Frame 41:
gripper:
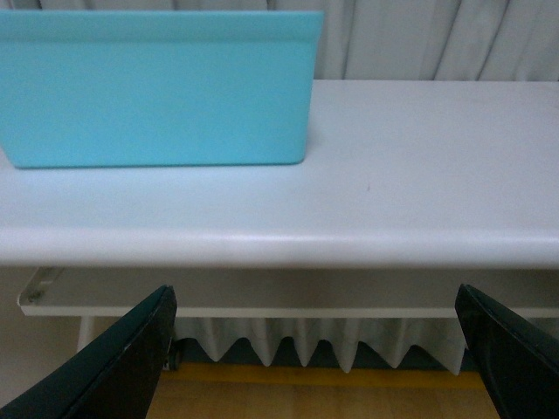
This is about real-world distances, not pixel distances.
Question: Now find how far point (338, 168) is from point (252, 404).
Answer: 0.741 meters

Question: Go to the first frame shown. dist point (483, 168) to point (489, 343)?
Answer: 0.286 meters

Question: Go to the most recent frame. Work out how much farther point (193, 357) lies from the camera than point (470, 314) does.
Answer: 0.819 meters

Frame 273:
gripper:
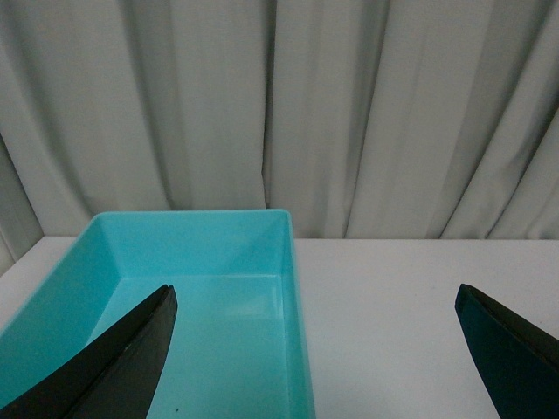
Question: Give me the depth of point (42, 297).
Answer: 0.316 meters

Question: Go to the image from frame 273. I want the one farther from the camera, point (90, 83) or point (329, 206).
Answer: point (329, 206)

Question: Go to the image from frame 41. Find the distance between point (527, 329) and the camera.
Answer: 0.077 meters

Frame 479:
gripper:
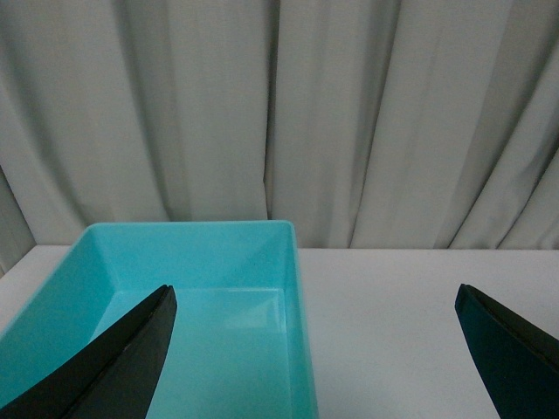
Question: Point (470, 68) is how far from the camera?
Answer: 0.377 meters

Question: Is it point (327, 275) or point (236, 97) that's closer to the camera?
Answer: point (236, 97)

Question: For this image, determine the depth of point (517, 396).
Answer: 0.079 meters

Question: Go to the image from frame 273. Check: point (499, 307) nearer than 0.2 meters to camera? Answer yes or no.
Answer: yes

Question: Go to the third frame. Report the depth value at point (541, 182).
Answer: 0.467 meters

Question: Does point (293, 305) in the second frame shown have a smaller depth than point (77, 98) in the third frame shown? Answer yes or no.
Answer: yes

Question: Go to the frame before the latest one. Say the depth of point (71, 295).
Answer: 0.358 meters

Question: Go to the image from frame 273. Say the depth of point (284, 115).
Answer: 0.413 meters

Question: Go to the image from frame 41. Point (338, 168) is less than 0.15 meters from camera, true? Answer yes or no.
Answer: no

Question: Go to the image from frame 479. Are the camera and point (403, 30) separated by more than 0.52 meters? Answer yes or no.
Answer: no

